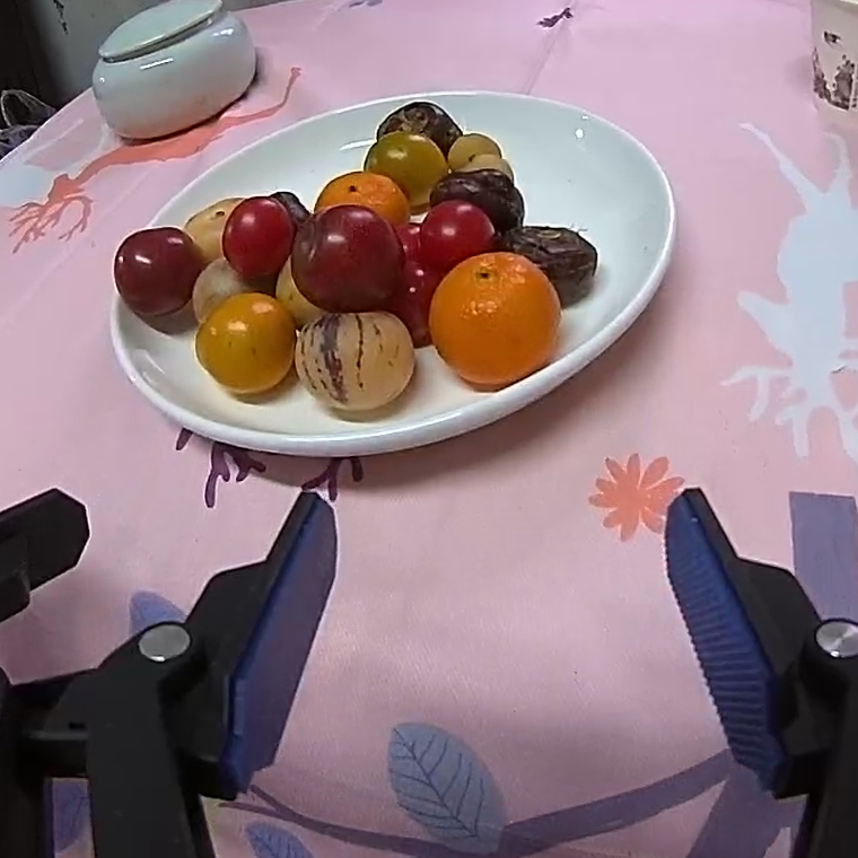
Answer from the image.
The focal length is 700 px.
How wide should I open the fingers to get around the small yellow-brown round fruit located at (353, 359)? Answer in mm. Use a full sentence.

The true width of the small yellow-brown round fruit located at (353, 359) is 41 mm.

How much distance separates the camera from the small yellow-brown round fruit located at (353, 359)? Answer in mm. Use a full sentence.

Relative to the camera, the small yellow-brown round fruit located at (353, 359) sits at a depth of 225 mm.

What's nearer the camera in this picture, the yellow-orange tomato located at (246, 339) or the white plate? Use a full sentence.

When the yellow-orange tomato located at (246, 339) and the white plate are compared by distance to the camera, the closer is the yellow-orange tomato.

